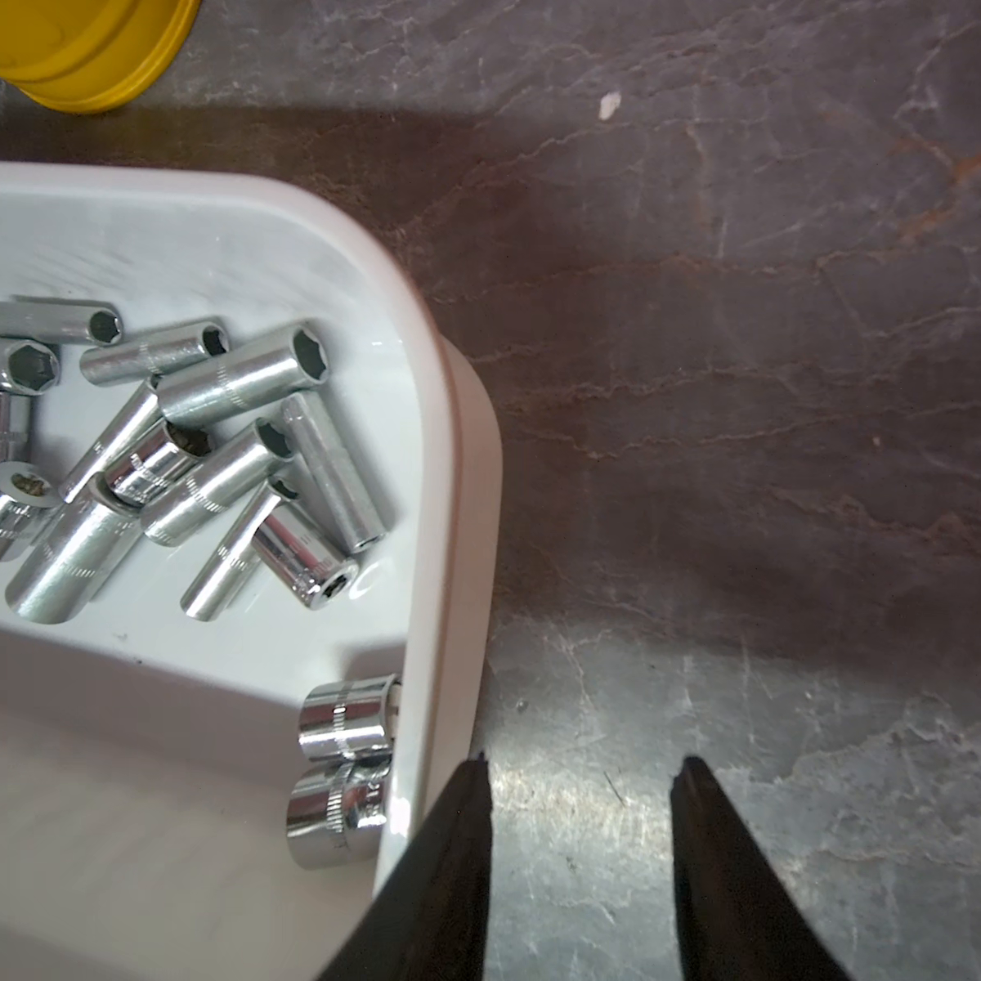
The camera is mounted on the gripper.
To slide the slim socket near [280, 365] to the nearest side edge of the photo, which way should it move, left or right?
left
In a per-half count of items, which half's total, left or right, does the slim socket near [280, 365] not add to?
right
